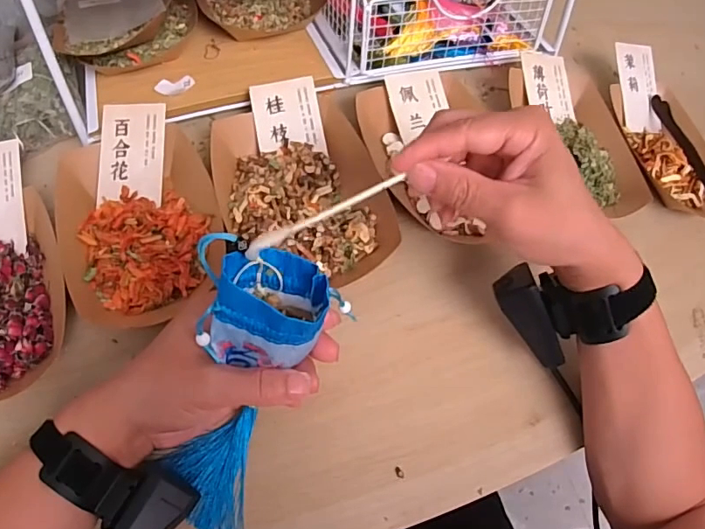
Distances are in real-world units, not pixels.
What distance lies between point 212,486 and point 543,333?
0.236m

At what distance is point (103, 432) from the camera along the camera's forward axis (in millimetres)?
265

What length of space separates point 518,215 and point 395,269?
0.496 feet

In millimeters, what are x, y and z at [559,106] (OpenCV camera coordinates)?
(212, -156, 495)

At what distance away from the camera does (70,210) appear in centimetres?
37.1

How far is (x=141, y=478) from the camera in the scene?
0.897ft

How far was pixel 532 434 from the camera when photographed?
0.358 meters

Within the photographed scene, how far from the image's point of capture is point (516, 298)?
0.335 m

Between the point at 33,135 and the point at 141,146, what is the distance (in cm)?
11.7

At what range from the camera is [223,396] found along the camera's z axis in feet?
0.890

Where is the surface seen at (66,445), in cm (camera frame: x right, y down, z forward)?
(-15.6, 10.3, 25.6)

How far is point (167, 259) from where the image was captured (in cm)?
36.6

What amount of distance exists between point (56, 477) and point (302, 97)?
1.124 ft

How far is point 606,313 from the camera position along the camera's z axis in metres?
0.294

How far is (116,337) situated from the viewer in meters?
0.354

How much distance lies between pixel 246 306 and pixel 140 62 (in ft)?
0.994

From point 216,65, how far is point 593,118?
37.1 cm

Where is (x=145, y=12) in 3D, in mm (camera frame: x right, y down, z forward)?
(-171, -218, 399)
